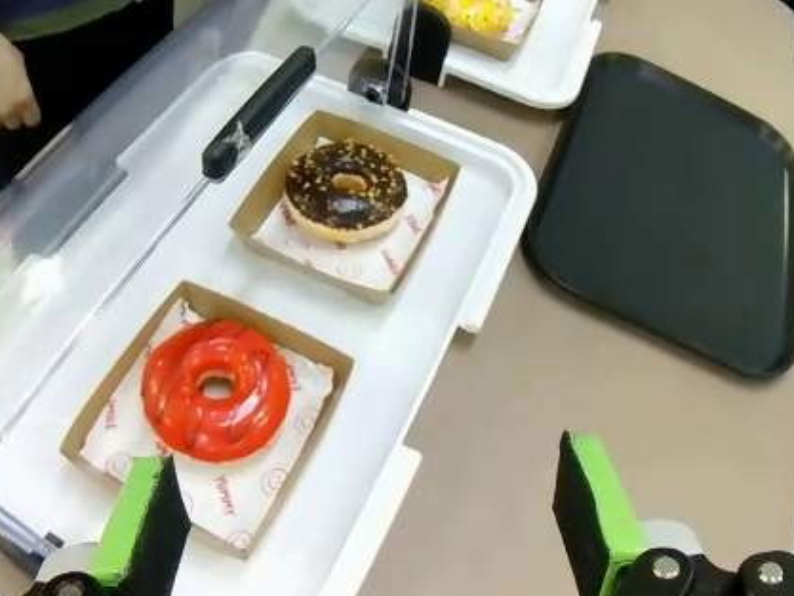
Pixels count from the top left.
Which way should the wrist shift in the image, left or right, to go from hovering above the red-glazed donut @ (198, 425) to hovering above the chocolate donut @ (347, 191)?
=> right
Swiping on a touchscreen showing this image from the red-glazed donut @ (198, 425) straight over to the chocolate donut @ (347, 191), would the swipe go right or left?
=> right
Scanning this photo from top to bottom, which of the chocolate donut @ (347, 191) or the red-glazed donut @ (198, 425) do you reach last?
=> the red-glazed donut
